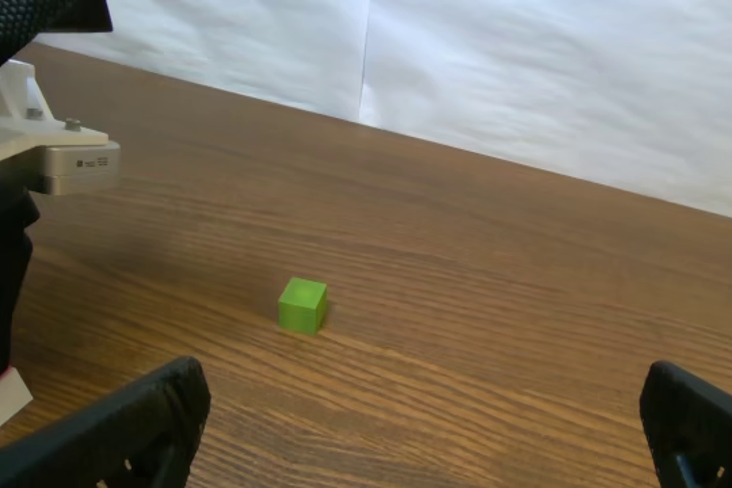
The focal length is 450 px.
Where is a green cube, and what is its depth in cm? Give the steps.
Position in the image: (304, 304)
Edge pixels: (297, 332), (308, 279)
Apparent size = √((308 - 297)² + (332 - 279)²) = 54 px
True size ≈ 3.8 cm
Depth = focal length · true size / apparent size = 450 · 3.8 / 54 = 31.7 cm
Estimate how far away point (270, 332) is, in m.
0.307
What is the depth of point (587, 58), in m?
0.532
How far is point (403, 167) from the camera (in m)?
0.547
